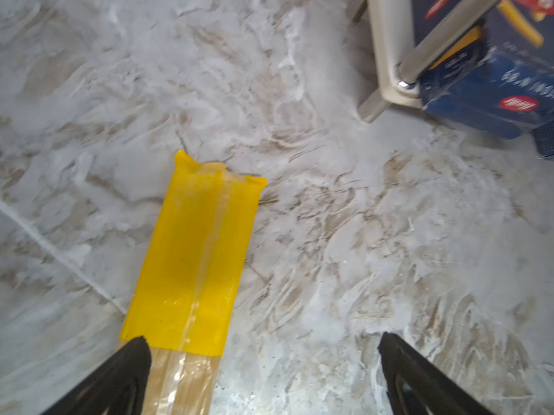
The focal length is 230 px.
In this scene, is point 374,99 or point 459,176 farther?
point 459,176

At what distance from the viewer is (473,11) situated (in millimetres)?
200

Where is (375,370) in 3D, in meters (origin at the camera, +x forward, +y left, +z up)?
(0.245, -0.104, -0.162)

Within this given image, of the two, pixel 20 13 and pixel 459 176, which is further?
pixel 459 176

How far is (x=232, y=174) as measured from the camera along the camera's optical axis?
9.19 inches

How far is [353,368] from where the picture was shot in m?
0.238

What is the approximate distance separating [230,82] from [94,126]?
15.1 cm

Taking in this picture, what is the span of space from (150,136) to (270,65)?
17.5 centimetres

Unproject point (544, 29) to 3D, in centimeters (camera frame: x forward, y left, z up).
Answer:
(25.3, -26.6, 16.7)

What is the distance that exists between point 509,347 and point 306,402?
292 millimetres

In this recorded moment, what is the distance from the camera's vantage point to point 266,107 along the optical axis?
290mm

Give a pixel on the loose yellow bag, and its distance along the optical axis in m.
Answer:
(197,251), 0.197 m

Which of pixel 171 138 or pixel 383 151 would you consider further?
pixel 383 151

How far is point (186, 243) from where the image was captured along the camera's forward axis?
7.73 inches

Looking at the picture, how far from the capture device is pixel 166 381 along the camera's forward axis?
167mm

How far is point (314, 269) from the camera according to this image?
0.831 feet

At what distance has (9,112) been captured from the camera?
20.2 cm

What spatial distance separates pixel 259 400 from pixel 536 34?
0.418 meters
